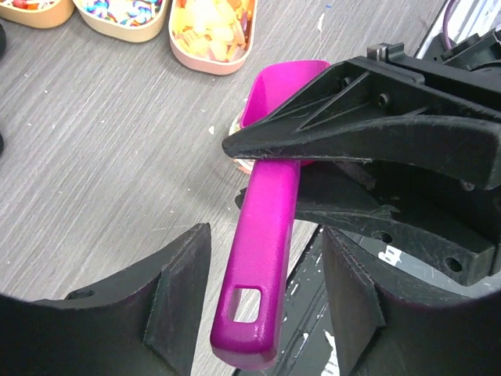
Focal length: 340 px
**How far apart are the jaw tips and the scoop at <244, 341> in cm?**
5.0

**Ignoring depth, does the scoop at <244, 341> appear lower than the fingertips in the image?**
yes

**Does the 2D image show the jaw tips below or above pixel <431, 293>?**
above

